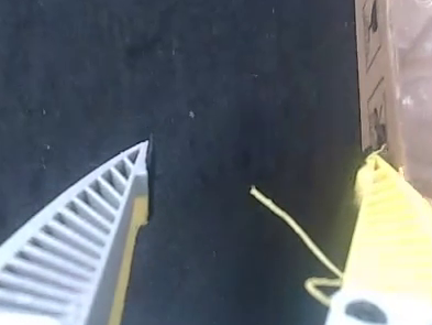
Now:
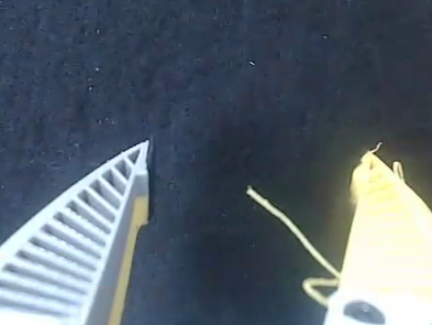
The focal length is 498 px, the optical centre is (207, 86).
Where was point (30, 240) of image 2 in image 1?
on the gripper
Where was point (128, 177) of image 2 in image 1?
on the gripper
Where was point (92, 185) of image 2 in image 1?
on the gripper
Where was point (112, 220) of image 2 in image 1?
on the gripper
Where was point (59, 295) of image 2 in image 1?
on the gripper
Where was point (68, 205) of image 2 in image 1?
on the gripper
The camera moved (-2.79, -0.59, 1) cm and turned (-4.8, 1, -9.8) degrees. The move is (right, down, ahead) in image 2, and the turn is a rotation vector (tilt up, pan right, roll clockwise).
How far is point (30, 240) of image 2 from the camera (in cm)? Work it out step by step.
In image 1: it moves with the camera, so can't triangulate
Estimated depth ~ 9.4 cm
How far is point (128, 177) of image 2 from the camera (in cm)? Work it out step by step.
In image 1: it moves with the camera, so can't triangulate
Estimated depth ~ 11.8 cm
